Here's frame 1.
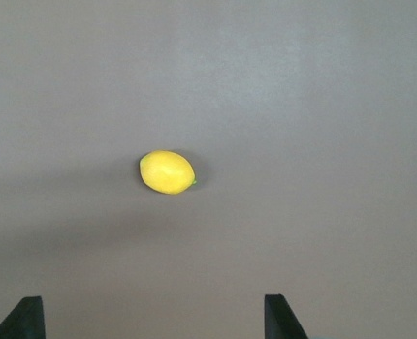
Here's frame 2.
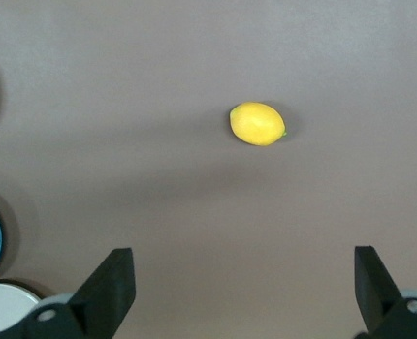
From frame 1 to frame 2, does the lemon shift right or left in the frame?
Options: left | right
right

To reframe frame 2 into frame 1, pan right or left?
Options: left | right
right

